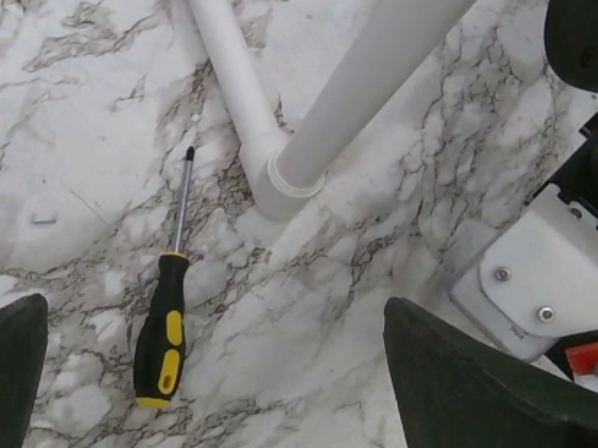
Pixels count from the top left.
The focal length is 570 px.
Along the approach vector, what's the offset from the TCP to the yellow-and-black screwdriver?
About 6.5 centimeters
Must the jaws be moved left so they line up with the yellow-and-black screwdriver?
Yes
